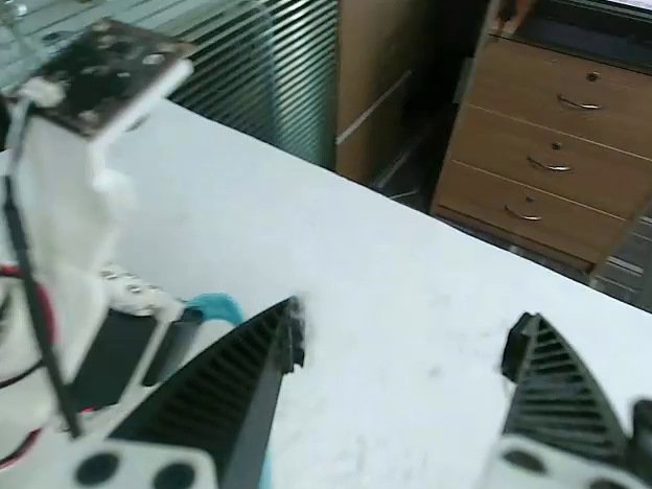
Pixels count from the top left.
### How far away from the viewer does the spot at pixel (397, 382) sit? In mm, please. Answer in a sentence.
The spot at pixel (397, 382) appears at a camera distance of 413 millimeters.

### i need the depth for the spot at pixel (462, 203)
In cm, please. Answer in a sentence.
Seen from the camera, the spot at pixel (462, 203) lies at a depth of 146.7 centimeters.

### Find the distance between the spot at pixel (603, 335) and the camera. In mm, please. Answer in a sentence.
The range from the camera to the spot at pixel (603, 335) is 442 millimeters.

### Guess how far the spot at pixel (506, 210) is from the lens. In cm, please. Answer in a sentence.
The distance from the camera to the spot at pixel (506, 210) is 140.4 centimeters.

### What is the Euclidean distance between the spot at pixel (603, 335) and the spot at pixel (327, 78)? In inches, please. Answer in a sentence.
The direct distance between the spot at pixel (603, 335) and the spot at pixel (327, 78) works out to 37.6 inches.

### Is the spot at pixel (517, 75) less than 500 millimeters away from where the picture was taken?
No

